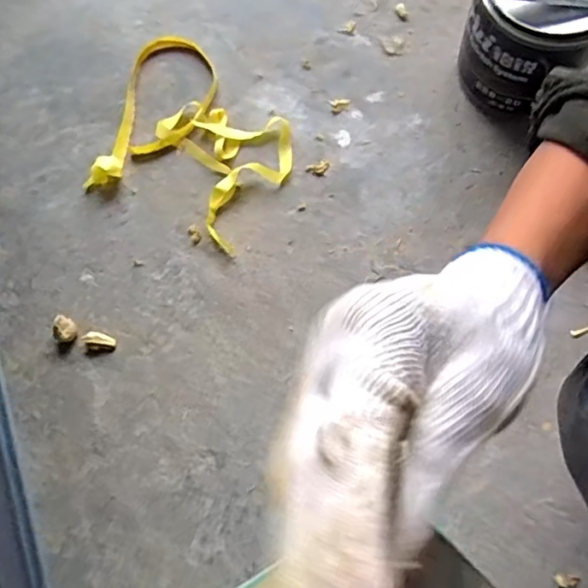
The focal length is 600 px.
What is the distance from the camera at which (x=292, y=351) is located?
668 millimetres

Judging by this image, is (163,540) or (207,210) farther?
(207,210)

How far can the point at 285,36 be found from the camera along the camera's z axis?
29.82 inches

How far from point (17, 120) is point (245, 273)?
351 millimetres

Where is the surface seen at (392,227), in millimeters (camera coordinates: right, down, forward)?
(115, -77, 686)

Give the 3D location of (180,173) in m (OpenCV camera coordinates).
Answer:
(-0.134, -0.146, 0.734)

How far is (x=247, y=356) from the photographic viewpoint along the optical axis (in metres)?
0.677

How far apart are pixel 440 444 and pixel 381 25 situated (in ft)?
2.273

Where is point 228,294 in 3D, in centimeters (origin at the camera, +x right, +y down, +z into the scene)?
(-7.1, -0.1, 68.5)

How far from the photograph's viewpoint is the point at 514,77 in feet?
2.055

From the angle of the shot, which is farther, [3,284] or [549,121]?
[3,284]

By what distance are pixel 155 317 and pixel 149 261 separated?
0.064 m

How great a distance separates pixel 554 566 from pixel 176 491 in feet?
1.261

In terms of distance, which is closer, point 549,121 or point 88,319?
point 549,121

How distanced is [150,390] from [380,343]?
527 millimetres

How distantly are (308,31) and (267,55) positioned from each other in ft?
0.210

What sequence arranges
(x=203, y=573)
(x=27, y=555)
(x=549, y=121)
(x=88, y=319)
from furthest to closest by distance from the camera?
1. (x=88, y=319)
2. (x=203, y=573)
3. (x=549, y=121)
4. (x=27, y=555)

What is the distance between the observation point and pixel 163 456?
2.178 feet

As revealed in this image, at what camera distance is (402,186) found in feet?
2.300

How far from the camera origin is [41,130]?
0.767 m

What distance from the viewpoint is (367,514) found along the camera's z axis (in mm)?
159

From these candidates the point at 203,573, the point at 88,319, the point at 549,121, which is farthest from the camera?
the point at 88,319

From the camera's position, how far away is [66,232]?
0.726 m
